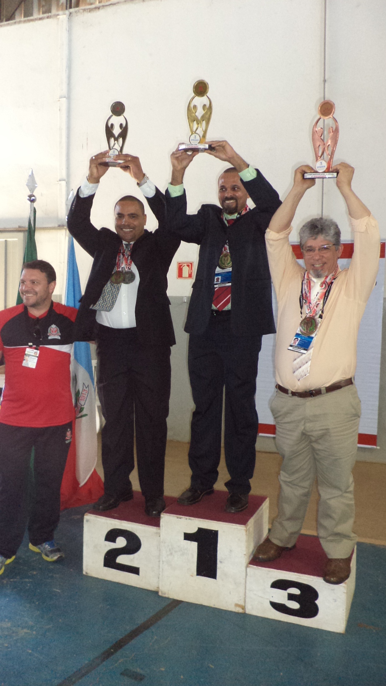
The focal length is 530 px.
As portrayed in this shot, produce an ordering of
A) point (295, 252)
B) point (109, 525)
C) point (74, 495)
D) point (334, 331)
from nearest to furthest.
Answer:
point (334, 331)
point (109, 525)
point (74, 495)
point (295, 252)

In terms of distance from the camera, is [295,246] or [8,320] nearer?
[8,320]

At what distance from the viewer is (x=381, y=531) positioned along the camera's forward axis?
10.4 feet

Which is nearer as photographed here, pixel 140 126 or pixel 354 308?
pixel 354 308

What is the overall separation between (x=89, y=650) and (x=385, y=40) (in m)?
4.93

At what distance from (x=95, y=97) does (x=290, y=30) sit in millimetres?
2004

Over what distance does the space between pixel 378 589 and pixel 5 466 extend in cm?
188

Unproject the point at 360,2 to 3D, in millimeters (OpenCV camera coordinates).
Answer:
(1442, -2928, 4520)

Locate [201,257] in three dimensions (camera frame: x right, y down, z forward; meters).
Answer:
(0.04, -0.39, 2.42)

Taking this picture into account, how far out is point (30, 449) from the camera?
2650 mm

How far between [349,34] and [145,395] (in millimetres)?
3920

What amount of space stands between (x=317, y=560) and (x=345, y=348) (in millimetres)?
932

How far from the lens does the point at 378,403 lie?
4.63m

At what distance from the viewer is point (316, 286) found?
2.17m

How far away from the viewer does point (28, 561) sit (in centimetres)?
272

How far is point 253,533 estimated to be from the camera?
233 centimetres

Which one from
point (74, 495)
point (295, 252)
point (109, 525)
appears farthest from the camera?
point (295, 252)

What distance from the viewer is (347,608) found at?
218 cm

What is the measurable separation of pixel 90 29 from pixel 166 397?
179 inches

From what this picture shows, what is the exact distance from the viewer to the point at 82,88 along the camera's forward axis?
542 cm

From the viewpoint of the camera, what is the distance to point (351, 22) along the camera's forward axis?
14.9 feet

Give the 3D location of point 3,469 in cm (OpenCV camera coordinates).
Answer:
(-93, 62, 258)

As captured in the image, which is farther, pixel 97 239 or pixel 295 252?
pixel 295 252
